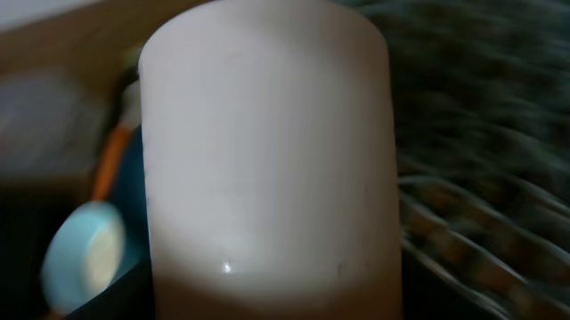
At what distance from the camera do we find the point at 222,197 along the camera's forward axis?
61mm

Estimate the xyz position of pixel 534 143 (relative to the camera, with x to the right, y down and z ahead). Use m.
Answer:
(0.240, -0.014, 0.272)

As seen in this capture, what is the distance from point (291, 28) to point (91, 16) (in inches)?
27.18

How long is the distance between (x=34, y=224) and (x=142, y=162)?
0.217m

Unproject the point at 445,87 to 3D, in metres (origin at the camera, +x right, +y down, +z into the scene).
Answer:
(0.179, -0.078, 0.314)

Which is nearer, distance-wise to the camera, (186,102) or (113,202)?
(186,102)

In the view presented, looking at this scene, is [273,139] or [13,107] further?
[13,107]

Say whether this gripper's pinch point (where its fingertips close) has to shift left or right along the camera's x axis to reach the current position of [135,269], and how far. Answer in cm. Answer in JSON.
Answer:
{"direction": "left", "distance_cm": 3.7}

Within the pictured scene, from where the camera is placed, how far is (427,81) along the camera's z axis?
322mm

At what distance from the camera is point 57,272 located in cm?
37.6

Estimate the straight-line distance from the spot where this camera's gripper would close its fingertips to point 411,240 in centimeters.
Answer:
24.0

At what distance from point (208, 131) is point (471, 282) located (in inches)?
11.94

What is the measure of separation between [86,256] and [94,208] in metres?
0.081

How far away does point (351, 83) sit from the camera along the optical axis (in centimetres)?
6.8

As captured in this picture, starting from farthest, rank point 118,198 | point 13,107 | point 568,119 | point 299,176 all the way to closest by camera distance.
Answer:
1. point 13,107
2. point 118,198
3. point 568,119
4. point 299,176

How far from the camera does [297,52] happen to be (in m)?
0.063

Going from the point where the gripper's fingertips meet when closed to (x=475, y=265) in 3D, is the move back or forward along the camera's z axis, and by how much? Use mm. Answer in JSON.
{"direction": "forward", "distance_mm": 172}

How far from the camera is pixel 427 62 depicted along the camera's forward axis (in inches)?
12.88

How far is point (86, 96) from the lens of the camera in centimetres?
43.9

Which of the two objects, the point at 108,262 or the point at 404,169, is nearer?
the point at 404,169

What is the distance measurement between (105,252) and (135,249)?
0.298 ft

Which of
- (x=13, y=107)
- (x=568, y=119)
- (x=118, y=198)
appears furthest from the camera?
(x=13, y=107)

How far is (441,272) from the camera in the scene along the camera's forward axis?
0.275m

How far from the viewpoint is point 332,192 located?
63mm

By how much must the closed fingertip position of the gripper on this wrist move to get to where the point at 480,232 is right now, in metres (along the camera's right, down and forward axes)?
(0.188, 0.036, 0.177)

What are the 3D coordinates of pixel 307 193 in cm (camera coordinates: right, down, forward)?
(0.5, 0.7, 6.1)

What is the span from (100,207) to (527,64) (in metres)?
0.525
